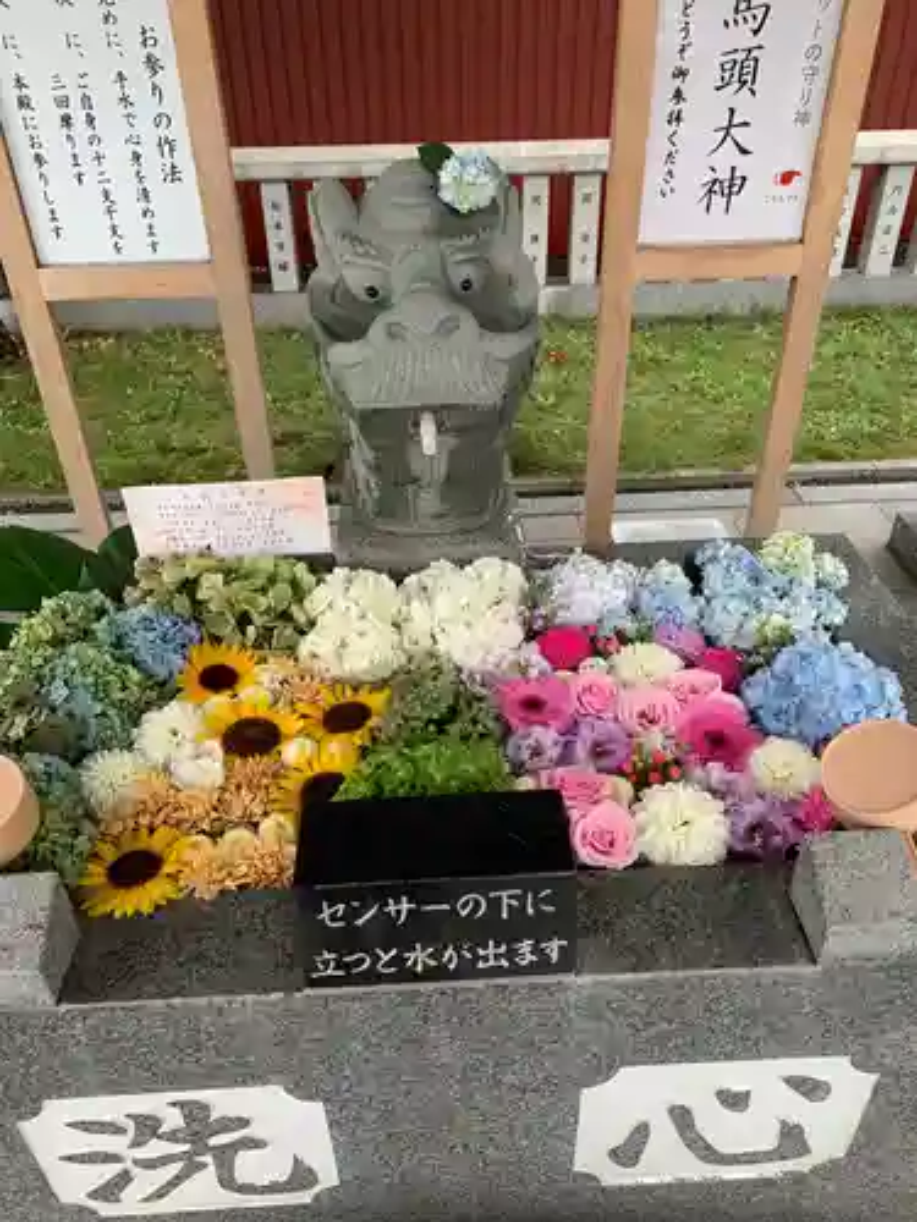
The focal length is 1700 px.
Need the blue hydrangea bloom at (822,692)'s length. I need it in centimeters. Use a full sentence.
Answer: The estimated length of the blue hydrangea bloom at (822,692) is 20.0cm.
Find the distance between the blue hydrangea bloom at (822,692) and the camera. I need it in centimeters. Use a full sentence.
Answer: The camera is separated from the blue hydrangea bloom at (822,692) by 211.1cm.
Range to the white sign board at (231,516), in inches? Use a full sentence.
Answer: The estimated depth of the white sign board at (231,516) from the camera is 90.6in.
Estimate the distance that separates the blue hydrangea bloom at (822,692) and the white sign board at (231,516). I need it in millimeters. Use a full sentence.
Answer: As the crow flies, the blue hydrangea bloom at (822,692) to the white sign board at (231,516) is 818mm.
